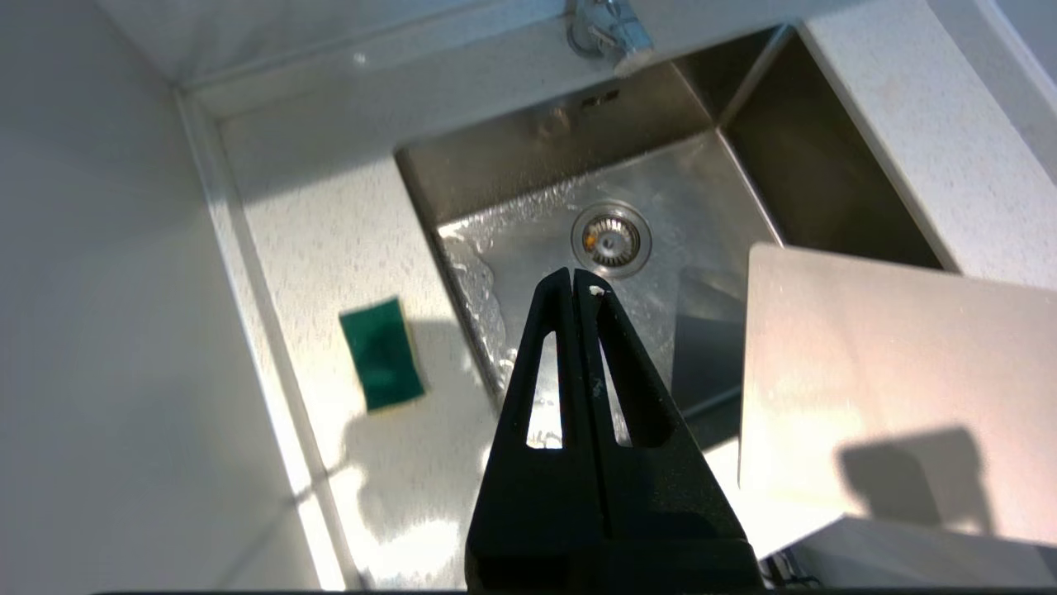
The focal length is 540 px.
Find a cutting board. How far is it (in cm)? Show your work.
Position in the image: (892, 373)
Edge pixels: (884, 517), (923, 270)
Size in the image = sqrt((923 - 884)^2 + (517 - 270)^2) = 250 px
Physical size ≈ 24.7 cm
Distance = focal length * physical size / size in the image = 540 * 24.7 / 250 = 53.4 cm
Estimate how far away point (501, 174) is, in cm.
70.6
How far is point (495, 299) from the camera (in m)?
0.76
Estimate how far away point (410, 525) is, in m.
0.46
